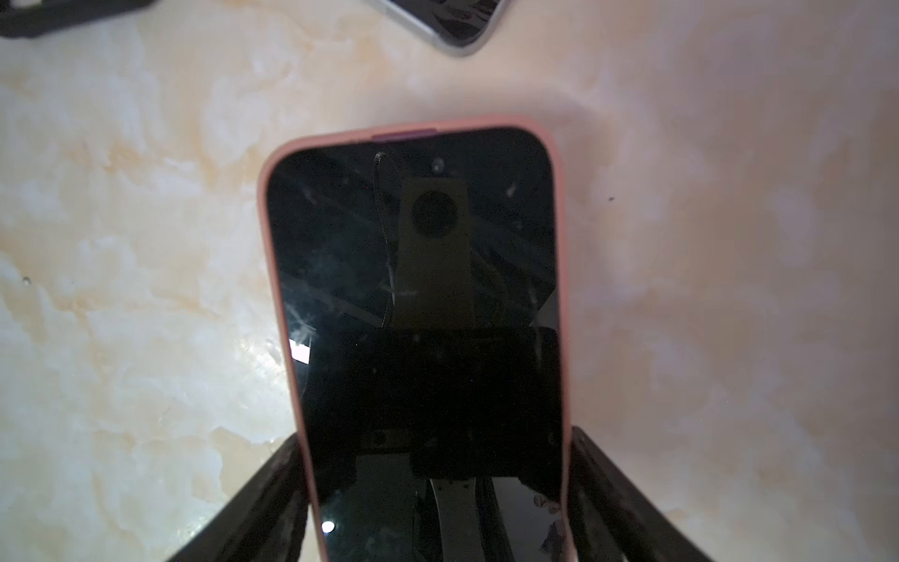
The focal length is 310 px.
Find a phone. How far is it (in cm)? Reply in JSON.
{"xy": [435, 404], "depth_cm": 8.2}
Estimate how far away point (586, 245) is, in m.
0.111
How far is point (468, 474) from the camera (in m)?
0.084
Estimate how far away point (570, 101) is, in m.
0.109
